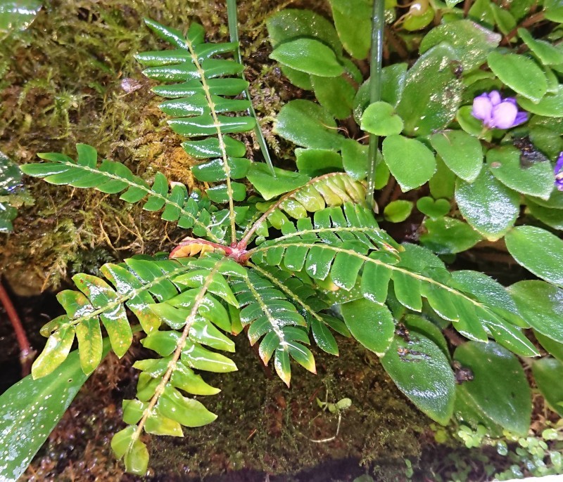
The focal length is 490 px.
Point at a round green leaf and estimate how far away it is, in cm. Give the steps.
Position in the image: (422, 375)
Opposite edges: (397, 336), (450, 417)
Span in the image = √((450 − 397)² + (417 − 336)²) = 97 px
True span ≈ 3.4 cm
Distance = focal length × true span / span in the image = 490 × 3.4 / 97 = 17.2 cm
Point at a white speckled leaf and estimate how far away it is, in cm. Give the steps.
Position in the image: (488, 205)
Opposite edges: (458, 178), (509, 228)
Span in the image = √((509 − 458)² + (228 − 178)²) = 71 px
True span ≈ 2.6 cm
Distance = focal length × true span / span in the image = 490 × 2.6 / 71 = 17.9 cm
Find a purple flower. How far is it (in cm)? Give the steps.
Position in the image: (497, 111)
Opposite edges: (473, 103), (527, 119)
Span in the image = √((527 − 473)² + (119 − 103)²) = 56 px
True span ≈ 2.0 cm
Distance = focal length × true span / span in the image = 490 × 2.0 / 56 = 17.5 cm
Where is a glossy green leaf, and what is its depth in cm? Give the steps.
Position in the image: (495, 386)
Opposite edges: (469, 341), (524, 435)
Span in the image = √((524 − 469)² + (435 − 341)²) = 109 px
True span ≈ 4.1 cm
Distance = focal length × true span / span in the image = 490 × 4.1 / 109 = 18.4 cm
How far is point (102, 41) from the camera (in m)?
0.176
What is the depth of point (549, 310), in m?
0.177
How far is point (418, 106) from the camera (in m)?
0.176
